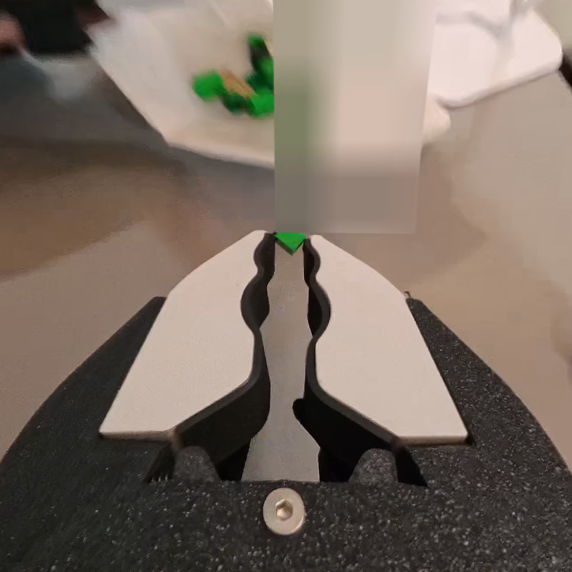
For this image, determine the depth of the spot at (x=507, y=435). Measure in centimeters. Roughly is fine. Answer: 6 centimeters.
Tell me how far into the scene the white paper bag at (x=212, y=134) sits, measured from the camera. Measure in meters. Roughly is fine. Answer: 0.18 meters.
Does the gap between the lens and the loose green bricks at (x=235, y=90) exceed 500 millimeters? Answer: Nope.
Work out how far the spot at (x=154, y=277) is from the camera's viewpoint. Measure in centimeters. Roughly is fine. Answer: 19 centimeters.
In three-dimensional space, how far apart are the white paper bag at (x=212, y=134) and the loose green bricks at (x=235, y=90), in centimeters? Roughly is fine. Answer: 4 centimeters.
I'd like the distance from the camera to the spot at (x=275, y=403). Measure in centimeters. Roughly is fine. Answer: 18 centimeters.
